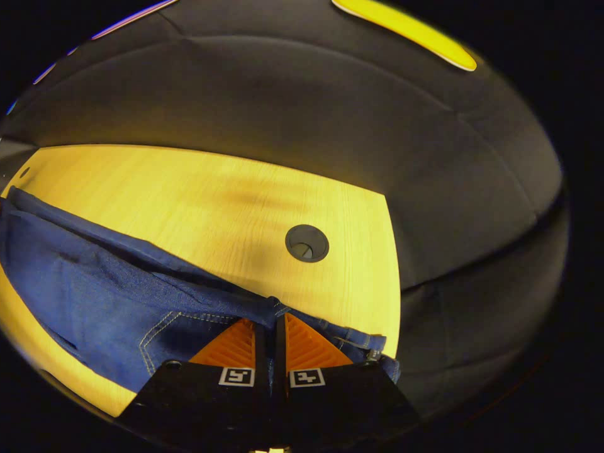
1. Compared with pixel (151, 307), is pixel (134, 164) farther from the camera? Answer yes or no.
yes
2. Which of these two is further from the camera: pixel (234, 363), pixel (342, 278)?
Pixel (342, 278) sits farther back.
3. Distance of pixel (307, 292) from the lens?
The camera is 21.5 centimetres from pixel (307, 292).
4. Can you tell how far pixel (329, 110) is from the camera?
It's about 21.0 centimetres away.
